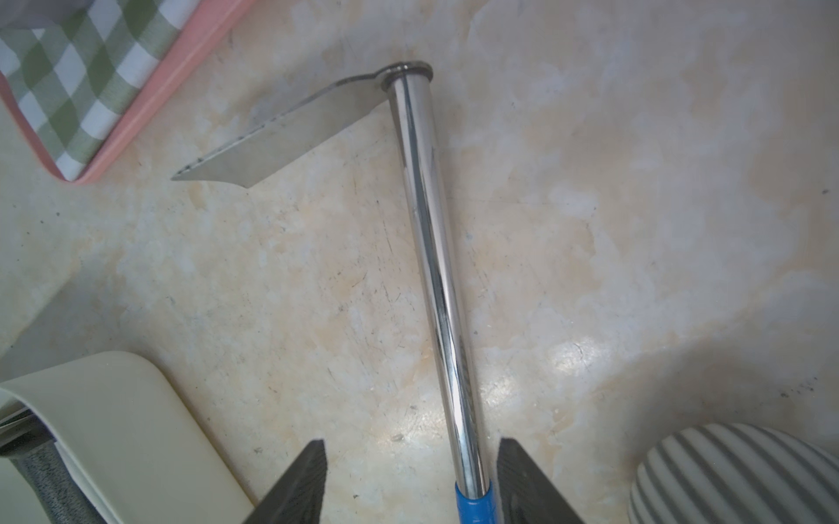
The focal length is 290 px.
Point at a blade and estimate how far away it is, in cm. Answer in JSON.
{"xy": [249, 159], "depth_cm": 17.1}
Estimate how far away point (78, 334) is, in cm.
28.6
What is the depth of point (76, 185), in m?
0.23
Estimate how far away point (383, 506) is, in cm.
24.0
